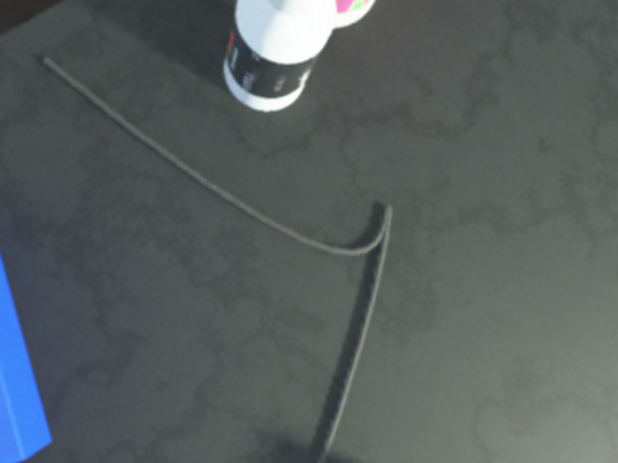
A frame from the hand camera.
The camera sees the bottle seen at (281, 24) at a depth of 29.8cm.
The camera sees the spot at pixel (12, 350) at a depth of 28.8cm.
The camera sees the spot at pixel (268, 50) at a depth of 31.0cm.
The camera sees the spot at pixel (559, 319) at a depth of 38.9cm.
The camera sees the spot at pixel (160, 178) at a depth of 35.4cm.
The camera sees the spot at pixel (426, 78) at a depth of 40.2cm.
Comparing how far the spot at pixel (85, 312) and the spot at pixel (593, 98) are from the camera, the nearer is the spot at pixel (85, 312).
